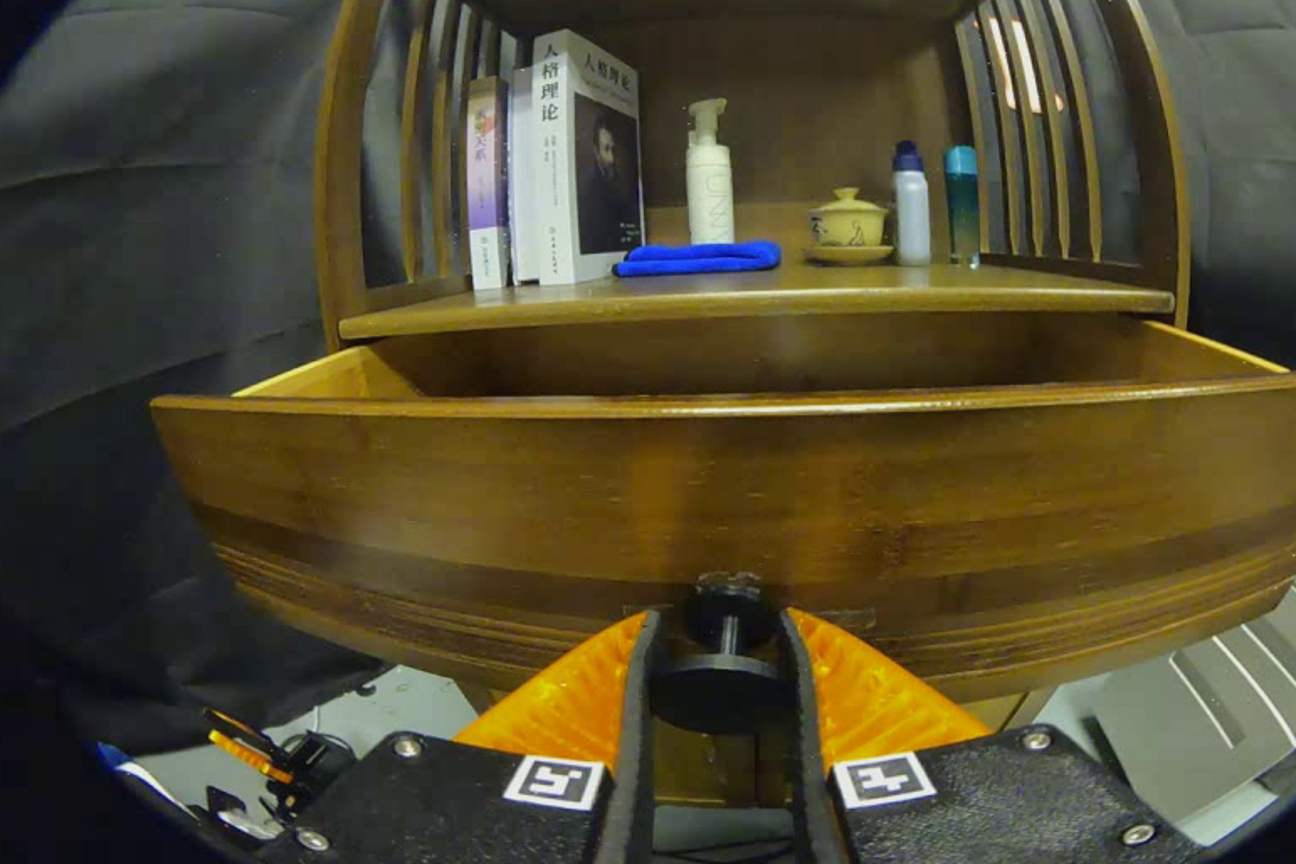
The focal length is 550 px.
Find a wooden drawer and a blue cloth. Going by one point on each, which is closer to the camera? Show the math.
Wooden drawer: pixel (1026, 489), depth ≈ 12.5 cm
Blue cloth: pixel (705, 258), depth ≈ 47.7 cm
Depths: 12.5 < 47.7
Answer: wooden drawer
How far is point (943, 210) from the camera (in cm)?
56.1
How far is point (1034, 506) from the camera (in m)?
0.127
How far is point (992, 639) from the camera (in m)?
0.143
